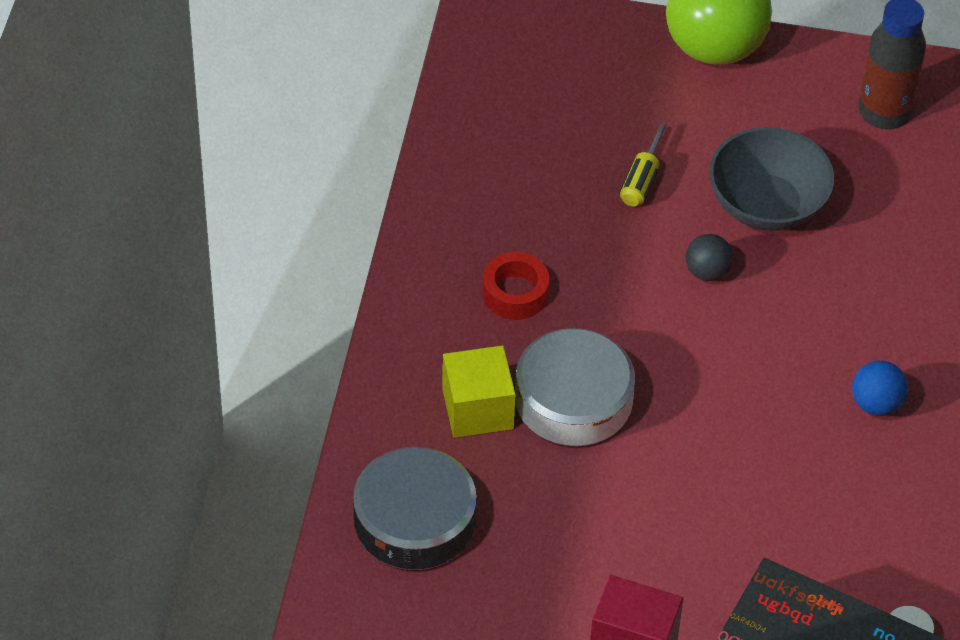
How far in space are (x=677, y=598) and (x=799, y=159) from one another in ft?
1.795

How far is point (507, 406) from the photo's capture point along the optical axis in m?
2.135

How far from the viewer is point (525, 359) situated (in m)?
2.154

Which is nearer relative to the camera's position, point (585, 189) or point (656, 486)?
point (656, 486)

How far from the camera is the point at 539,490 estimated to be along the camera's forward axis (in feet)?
6.982

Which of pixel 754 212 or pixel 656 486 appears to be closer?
pixel 656 486

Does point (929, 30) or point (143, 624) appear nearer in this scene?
point (143, 624)

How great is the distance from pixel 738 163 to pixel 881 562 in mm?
360

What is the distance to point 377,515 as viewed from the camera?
2.070 metres

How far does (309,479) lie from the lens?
9.829 feet

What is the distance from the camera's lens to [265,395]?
10.030 ft

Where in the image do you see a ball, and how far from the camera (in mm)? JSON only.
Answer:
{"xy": [880, 388], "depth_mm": 2144}

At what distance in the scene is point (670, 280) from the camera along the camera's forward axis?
2245mm

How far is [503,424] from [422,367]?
8.1 centimetres

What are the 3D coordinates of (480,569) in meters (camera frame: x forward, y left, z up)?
(2.087, 0.000, -0.172)

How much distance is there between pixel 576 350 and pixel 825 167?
262mm

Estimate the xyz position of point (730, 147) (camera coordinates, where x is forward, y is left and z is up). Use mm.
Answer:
(2289, -190, 131)

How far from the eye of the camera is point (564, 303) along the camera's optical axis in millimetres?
2230
